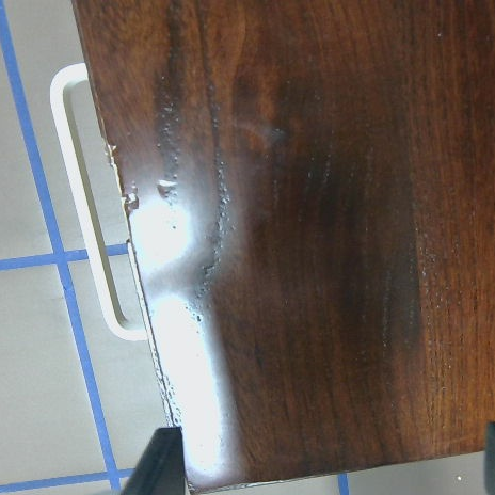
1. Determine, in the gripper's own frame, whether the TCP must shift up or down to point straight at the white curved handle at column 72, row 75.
up
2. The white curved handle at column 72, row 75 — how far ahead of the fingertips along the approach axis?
13.5 cm
